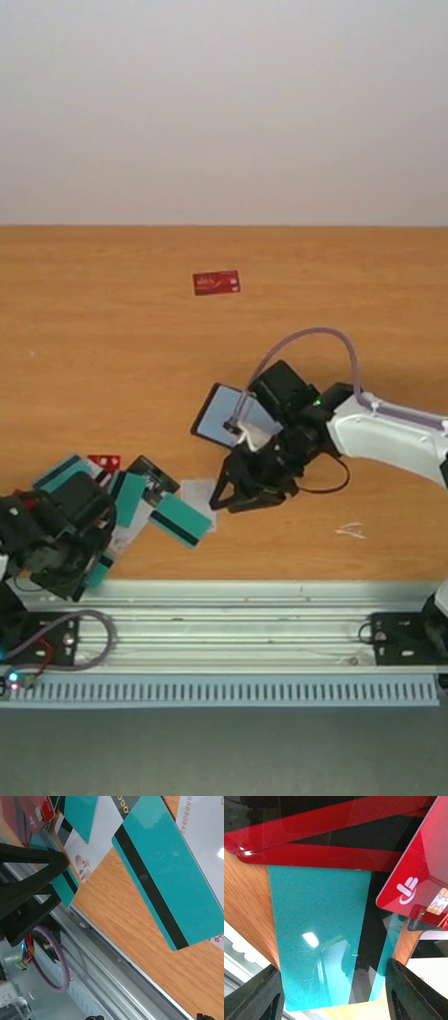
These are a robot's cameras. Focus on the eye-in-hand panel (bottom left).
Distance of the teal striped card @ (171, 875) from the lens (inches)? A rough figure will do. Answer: 6 in
